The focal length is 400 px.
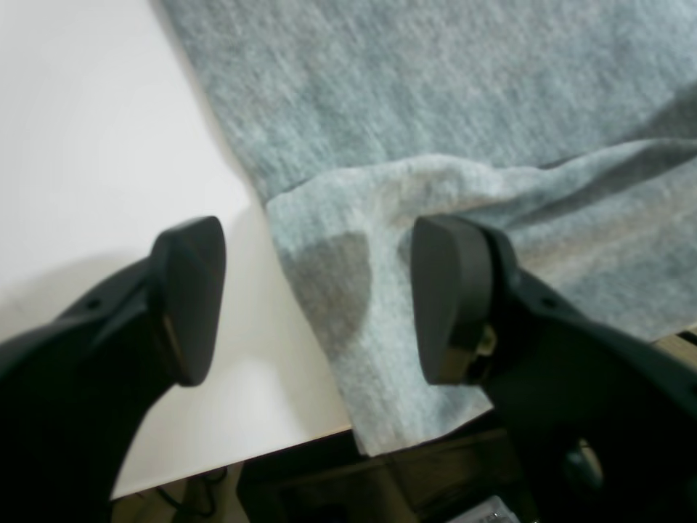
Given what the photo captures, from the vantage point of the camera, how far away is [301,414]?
6.33 inches

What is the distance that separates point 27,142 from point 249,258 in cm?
8.9

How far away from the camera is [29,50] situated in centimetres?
12.5

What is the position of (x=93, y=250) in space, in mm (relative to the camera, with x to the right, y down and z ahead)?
(-97, -4, 144)

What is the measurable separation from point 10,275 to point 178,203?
0.08 meters

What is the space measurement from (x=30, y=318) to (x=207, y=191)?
0.10 metres

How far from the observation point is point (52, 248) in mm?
146

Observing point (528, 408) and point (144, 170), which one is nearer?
point (528, 408)

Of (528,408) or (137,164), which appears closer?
(528,408)

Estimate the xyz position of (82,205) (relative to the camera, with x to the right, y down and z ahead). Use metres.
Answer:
(-0.098, -0.020, 0.139)

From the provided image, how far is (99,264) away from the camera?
0.480 feet

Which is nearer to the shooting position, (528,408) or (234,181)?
(528,408)

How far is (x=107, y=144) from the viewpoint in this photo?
13.2 centimetres

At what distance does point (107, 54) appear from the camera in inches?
4.88

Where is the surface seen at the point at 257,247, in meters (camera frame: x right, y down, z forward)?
(-0.033, -0.005, 0.141)

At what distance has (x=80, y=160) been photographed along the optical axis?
0.14 metres

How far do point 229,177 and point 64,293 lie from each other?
3.35 inches

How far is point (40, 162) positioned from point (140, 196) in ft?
0.13

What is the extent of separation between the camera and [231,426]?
6.35 inches

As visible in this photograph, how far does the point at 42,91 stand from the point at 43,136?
15mm

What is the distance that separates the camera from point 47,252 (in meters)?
0.15
